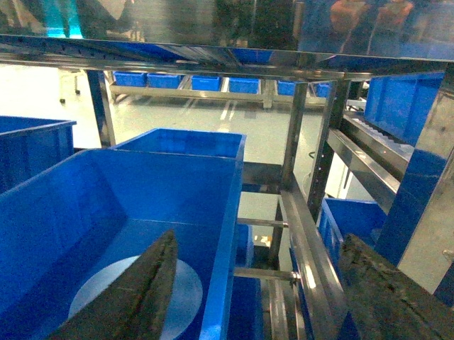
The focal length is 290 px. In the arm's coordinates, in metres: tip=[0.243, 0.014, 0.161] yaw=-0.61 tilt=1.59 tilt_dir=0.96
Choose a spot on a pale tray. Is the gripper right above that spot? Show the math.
Pale tray: pixel (181, 287)
Spot straight below the gripper: below the image
Error right in the image: about -0.086 m
Error up in the image: about 0.229 m
Image right, in the arm's axes = (cos(yaw), sin(yaw)) = (cos(-0.61), sin(-0.61)) = (0.820, -0.573)
Image up, in the arm's axes = (-sin(yaw), cos(yaw)) = (0.573, 0.820)
Move = error right * image right + error up * image up = -0.086 * (0.820, -0.573) + 0.229 * (0.573, 0.820) = (0.061, 0.237) m
Goal = tip + move = (0.243, 0.014) + (0.061, 0.237) = (0.304, 0.251) m
Length of the move = sqrt(0.061^2 + 0.237^2) = 0.245 m
Lined up (within 0.02 m)? 0.245 >= 0.02, so no
